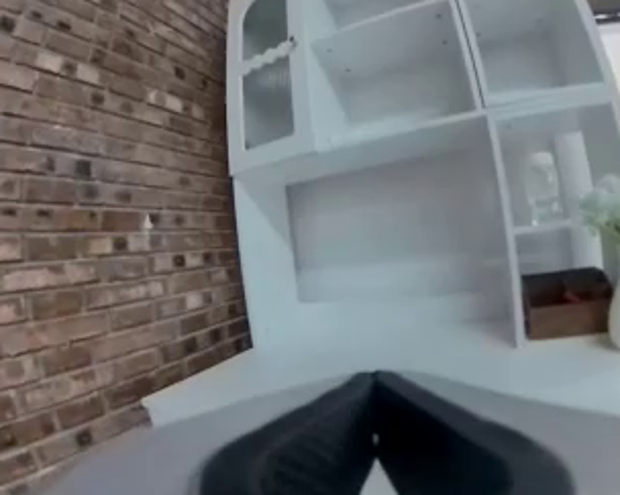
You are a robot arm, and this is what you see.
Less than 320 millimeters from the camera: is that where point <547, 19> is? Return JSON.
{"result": false}

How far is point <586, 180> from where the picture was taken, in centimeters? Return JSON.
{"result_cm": 60.7}

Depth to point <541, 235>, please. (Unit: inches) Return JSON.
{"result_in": 27.3}

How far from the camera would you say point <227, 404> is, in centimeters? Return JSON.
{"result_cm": 53.9}

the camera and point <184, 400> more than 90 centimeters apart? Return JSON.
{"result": false}

